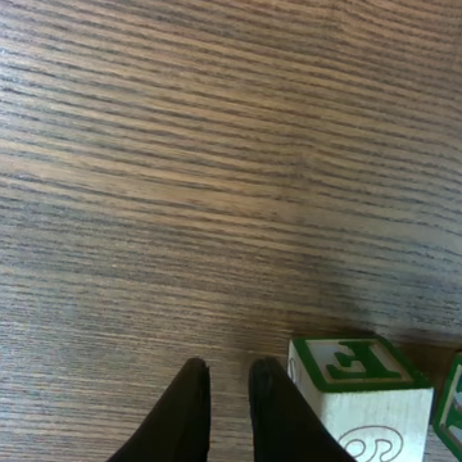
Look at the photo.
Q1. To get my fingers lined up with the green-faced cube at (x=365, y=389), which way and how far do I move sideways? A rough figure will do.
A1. right by 0.03 m

